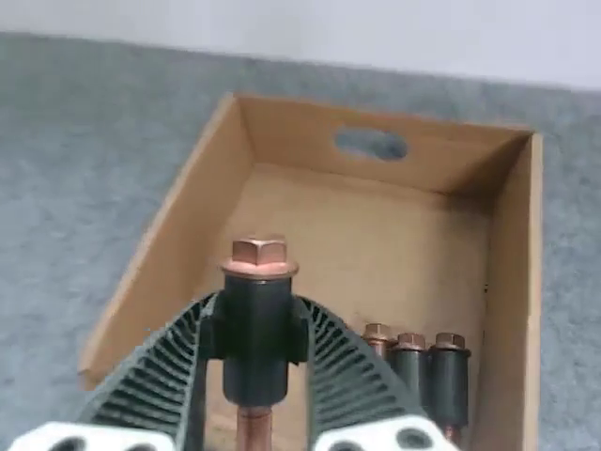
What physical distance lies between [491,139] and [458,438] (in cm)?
16.6

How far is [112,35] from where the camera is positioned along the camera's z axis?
17.99 inches

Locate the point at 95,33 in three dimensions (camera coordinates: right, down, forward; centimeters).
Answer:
(-23.2, -20.9, 46.2)

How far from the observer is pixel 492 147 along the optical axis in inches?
10.13

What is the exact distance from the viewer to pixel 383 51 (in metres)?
0.369

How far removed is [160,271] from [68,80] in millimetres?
316

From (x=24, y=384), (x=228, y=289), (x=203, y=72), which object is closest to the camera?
(x=228, y=289)

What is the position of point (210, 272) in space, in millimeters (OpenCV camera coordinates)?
(-66, 32, 287)

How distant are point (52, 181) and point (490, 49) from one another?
0.377m

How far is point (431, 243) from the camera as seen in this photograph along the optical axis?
286 millimetres

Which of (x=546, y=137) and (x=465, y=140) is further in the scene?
(x=546, y=137)

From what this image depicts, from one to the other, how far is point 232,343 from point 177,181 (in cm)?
15.4

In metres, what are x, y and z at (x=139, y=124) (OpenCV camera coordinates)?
(-0.155, -0.093, 0.390)

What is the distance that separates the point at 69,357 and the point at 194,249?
0.346ft

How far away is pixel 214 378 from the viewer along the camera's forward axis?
0.820 ft

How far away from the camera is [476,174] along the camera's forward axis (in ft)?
0.915

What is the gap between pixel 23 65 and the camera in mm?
467

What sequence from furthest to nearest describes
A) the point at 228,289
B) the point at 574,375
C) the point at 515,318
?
1. the point at 574,375
2. the point at 515,318
3. the point at 228,289

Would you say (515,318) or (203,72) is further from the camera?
(203,72)

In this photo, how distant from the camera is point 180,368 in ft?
0.306

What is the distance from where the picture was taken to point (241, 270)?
0.372 ft

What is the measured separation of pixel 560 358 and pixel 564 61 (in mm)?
229

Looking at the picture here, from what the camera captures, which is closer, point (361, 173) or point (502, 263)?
point (502, 263)
